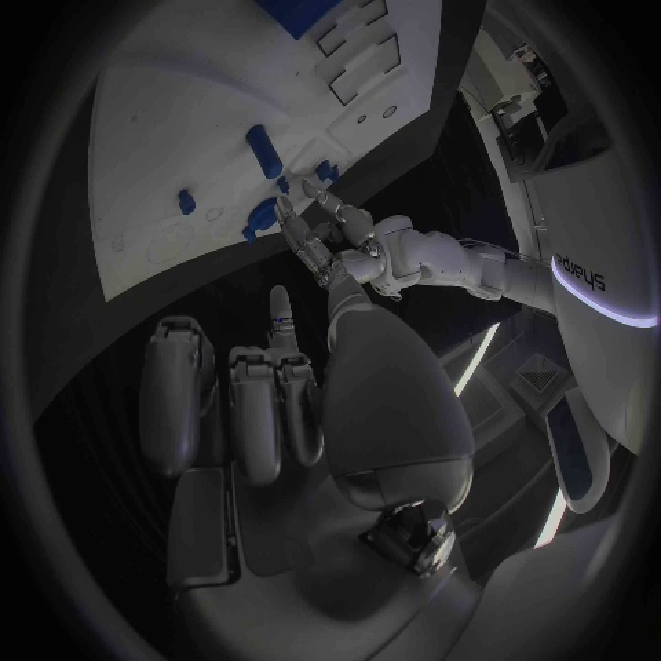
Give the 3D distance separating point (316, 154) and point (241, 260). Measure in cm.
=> 28.2 centimeters.
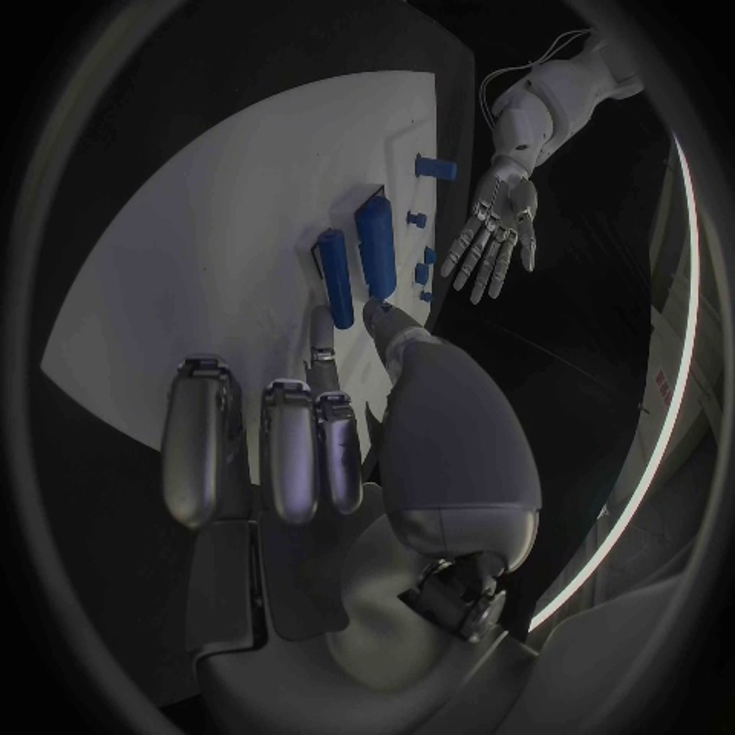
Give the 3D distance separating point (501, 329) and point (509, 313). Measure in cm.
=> 5.8 centimeters.
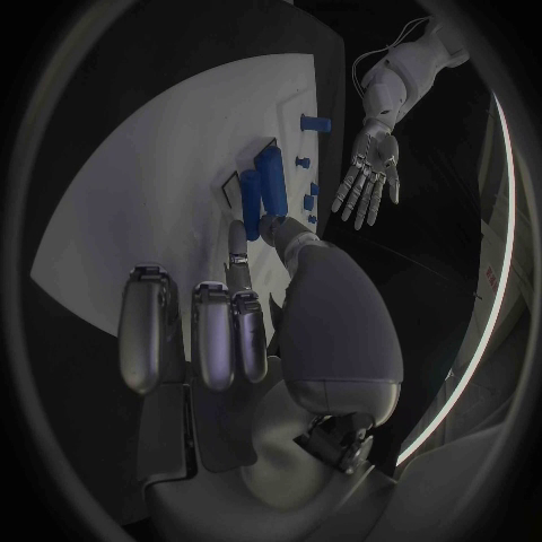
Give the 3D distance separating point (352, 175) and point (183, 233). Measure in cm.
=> 32.7 centimeters.
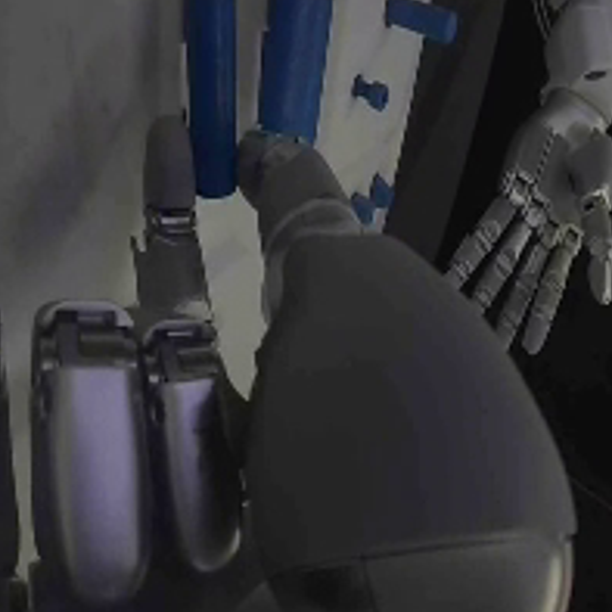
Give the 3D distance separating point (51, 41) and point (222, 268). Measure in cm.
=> 12.0 centimeters.
